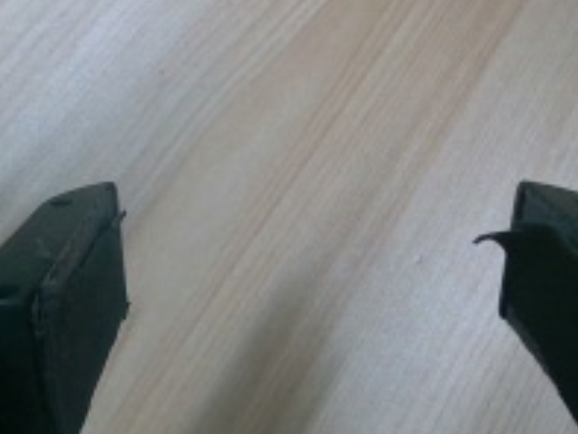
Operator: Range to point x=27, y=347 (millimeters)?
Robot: 70 mm or so.
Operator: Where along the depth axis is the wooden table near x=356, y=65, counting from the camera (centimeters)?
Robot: Looks like 17.5 cm.
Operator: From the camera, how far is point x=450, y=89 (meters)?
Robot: Maybe 0.177 m.
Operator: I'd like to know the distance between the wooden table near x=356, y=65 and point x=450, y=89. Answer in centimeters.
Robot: Around 2.7 cm.
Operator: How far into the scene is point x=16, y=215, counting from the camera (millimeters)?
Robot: 148 mm from the camera.
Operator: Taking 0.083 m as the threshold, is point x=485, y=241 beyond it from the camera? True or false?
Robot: True.
